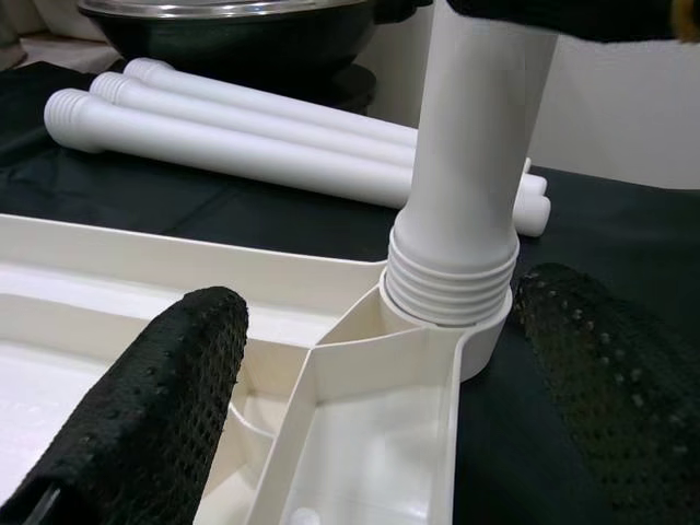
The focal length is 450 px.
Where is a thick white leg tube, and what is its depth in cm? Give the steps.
Position in the image: (453, 248)
Endpoints: (417, 157), (519, 177)
Apparent span = sqrt((519 - 417)**2 + (177 - 157)**2) = 104 px
Physical span ~ 3.4 cm
Distance from the camera = focal length * physical span / apparent span = 450 * 3.4 / 104 = 14.7 cm
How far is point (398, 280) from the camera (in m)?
0.170
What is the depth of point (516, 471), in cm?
17.2
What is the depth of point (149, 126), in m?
0.332
